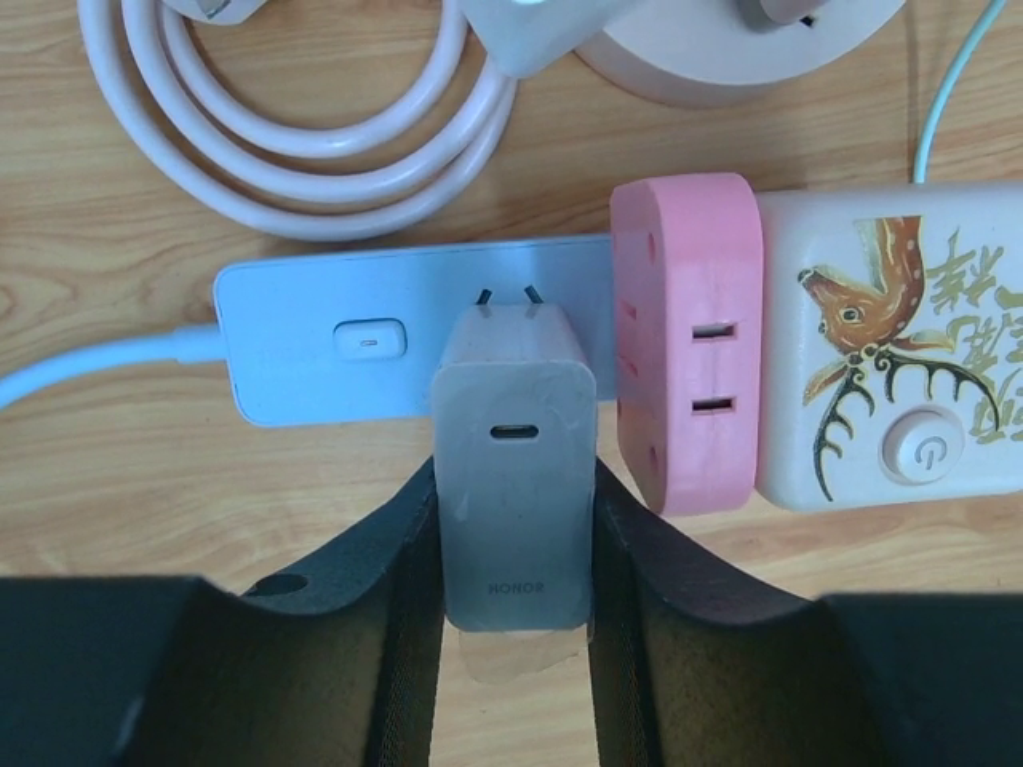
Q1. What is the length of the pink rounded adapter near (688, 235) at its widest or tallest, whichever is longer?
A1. 6.0 centimeters

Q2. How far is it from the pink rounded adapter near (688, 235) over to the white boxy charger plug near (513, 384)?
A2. 3.7 centimeters

